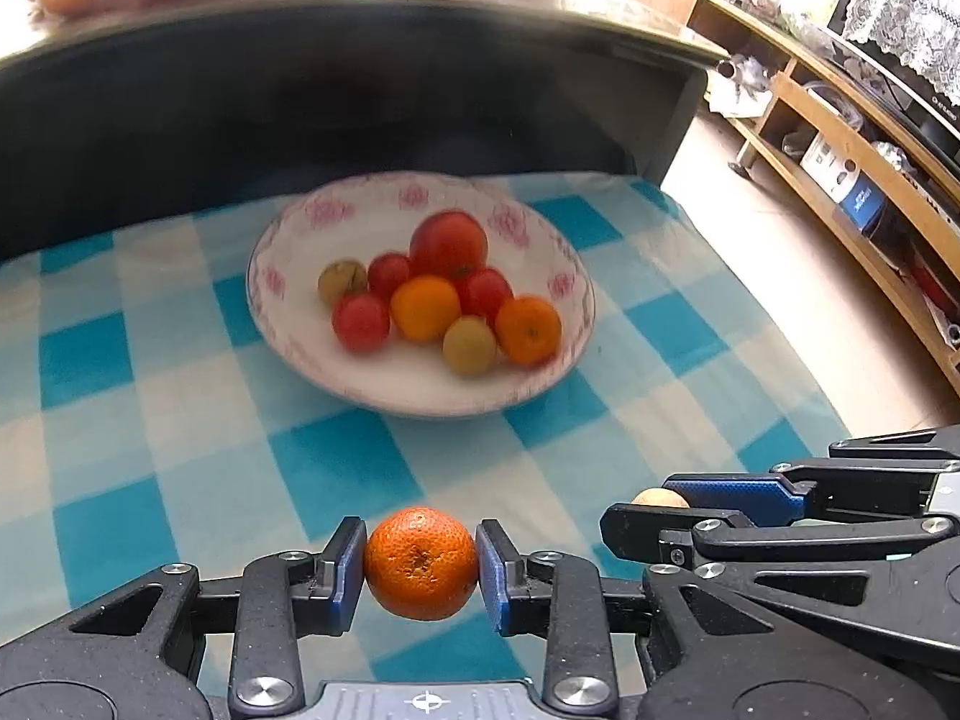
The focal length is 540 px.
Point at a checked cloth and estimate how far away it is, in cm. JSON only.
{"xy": [105, 390], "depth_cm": 23.9}
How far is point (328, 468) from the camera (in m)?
0.24
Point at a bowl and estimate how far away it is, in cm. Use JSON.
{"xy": [313, 362], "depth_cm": 24.4}
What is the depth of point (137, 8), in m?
0.19
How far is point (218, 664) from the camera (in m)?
0.18
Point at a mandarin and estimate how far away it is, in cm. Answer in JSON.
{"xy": [421, 563], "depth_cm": 13.5}
